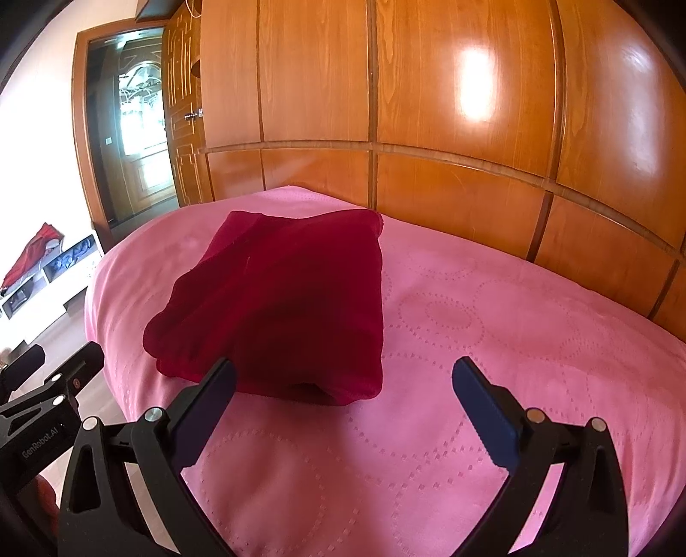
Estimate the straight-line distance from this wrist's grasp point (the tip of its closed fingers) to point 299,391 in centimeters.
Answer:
10.4

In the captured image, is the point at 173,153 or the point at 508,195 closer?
the point at 508,195

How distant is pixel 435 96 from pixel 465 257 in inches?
12.76

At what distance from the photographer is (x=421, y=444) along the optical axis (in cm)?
17.4

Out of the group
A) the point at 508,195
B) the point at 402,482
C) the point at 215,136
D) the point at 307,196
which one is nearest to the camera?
the point at 402,482

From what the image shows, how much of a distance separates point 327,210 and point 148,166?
2965 millimetres

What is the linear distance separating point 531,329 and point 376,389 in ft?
0.751

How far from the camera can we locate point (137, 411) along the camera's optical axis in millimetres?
184

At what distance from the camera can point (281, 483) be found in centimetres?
14.7

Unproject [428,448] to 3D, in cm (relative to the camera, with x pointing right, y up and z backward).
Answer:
(6.9, -12.7, -17.0)

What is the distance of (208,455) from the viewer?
158 mm

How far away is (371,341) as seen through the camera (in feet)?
0.722

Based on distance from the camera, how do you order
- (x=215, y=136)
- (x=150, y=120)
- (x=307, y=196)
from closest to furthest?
(x=307, y=196) → (x=215, y=136) → (x=150, y=120)

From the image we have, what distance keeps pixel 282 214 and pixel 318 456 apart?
1.595 ft

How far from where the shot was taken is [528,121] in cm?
31.6

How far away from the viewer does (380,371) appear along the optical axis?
0.674ft

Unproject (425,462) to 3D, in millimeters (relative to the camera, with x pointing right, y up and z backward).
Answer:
(64, -134, -161)

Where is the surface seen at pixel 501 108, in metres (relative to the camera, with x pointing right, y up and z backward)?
(0.297, 0.329, -0.333)

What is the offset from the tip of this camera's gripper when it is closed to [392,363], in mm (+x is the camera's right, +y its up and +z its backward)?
(49, -38, -114)

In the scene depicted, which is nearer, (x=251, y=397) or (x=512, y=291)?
(x=251, y=397)

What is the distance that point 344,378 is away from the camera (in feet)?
0.639

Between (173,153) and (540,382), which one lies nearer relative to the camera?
(540,382)

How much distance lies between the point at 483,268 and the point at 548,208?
208 mm

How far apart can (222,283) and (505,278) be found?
39.9 cm

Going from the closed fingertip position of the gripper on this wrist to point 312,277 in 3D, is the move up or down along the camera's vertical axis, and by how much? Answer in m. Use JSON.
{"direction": "up", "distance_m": 0.045}

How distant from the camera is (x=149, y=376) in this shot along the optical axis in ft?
0.697

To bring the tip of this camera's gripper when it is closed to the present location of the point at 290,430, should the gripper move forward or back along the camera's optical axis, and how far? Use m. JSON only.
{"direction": "forward", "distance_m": 0.055}
